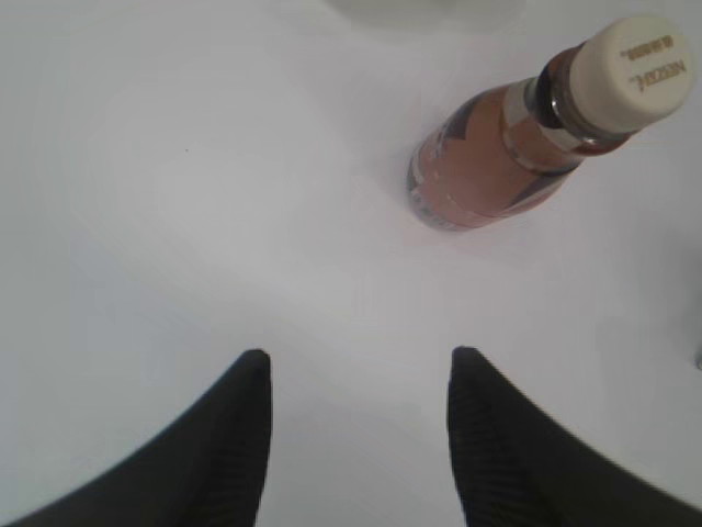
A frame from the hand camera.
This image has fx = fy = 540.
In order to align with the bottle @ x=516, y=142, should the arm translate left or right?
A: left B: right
B: right
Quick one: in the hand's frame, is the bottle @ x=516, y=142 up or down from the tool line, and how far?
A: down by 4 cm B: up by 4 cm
B: up by 4 cm
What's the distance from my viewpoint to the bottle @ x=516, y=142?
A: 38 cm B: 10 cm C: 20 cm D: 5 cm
C: 20 cm
